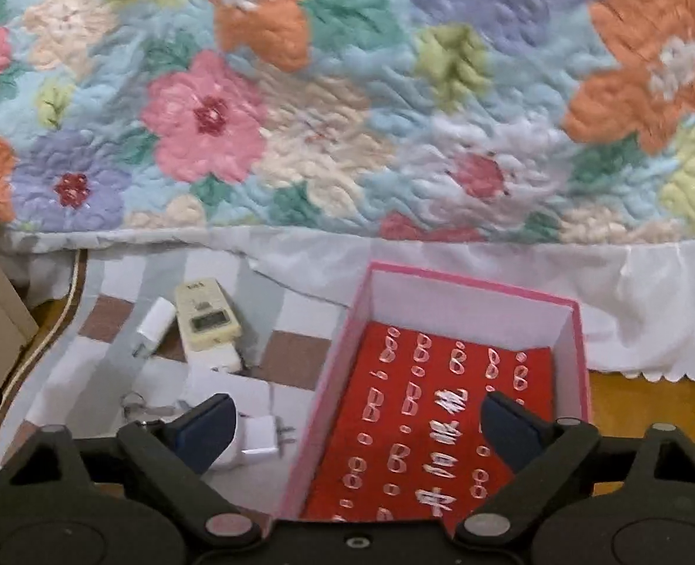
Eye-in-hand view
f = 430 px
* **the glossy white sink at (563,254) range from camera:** Not in view.
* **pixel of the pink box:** (475,298)
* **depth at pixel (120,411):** 0.433 m.
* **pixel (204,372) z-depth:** 0.412 m.
